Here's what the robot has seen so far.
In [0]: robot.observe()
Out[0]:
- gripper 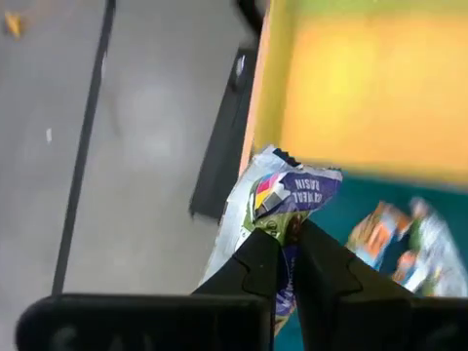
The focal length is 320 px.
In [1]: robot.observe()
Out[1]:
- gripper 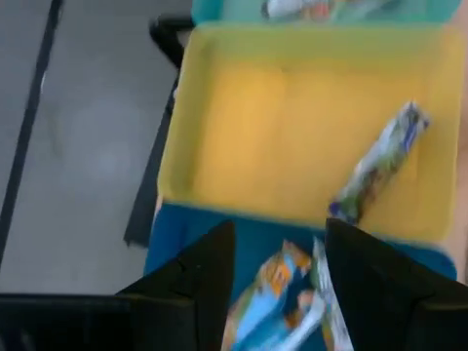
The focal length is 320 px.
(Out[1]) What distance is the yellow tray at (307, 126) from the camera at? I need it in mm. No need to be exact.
349 mm
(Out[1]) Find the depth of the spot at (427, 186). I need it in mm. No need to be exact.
290 mm
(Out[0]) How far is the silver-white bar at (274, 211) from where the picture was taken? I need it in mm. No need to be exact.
93 mm
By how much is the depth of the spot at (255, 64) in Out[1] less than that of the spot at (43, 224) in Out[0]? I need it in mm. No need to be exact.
1264 mm
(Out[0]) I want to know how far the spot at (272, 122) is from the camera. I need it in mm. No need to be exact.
338 mm
